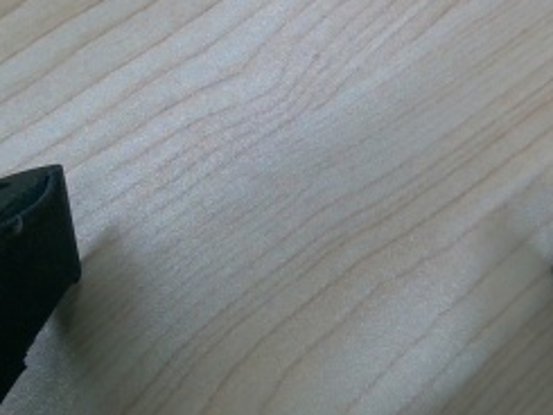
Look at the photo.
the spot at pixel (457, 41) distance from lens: 116mm.
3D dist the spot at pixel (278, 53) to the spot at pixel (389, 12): 30mm.
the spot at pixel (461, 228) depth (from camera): 100mm.
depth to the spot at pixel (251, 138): 107mm.
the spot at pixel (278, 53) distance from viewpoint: 115mm.
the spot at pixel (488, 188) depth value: 103mm.
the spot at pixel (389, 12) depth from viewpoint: 119mm.
